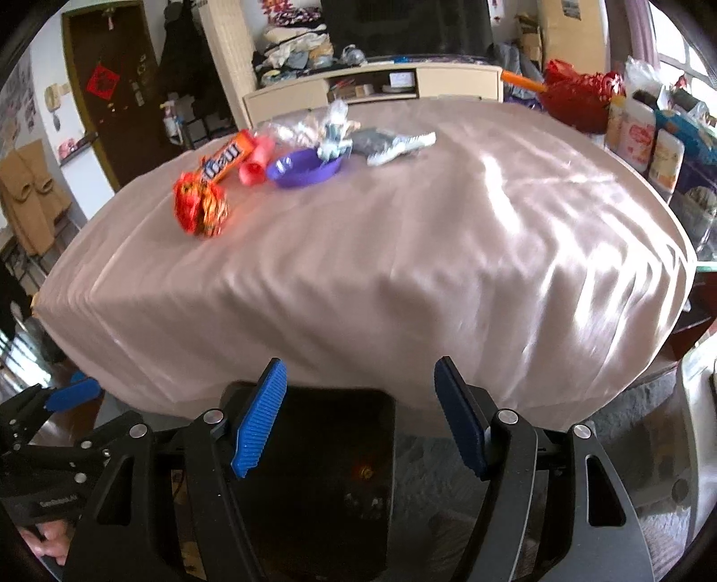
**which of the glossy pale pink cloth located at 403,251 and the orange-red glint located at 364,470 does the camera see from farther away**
the orange-red glint

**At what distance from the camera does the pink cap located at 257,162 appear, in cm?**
23.5 centimeters

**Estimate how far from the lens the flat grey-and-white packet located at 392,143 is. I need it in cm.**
21.0 centimeters

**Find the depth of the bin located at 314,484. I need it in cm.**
19.8 centimeters

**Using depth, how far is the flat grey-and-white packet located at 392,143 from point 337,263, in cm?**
13.6 centimeters

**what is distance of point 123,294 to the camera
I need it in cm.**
17.6 centimeters

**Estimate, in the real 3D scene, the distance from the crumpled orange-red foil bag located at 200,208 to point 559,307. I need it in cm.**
25.1 centimeters

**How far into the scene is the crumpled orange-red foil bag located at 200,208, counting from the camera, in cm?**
17.5 centimeters

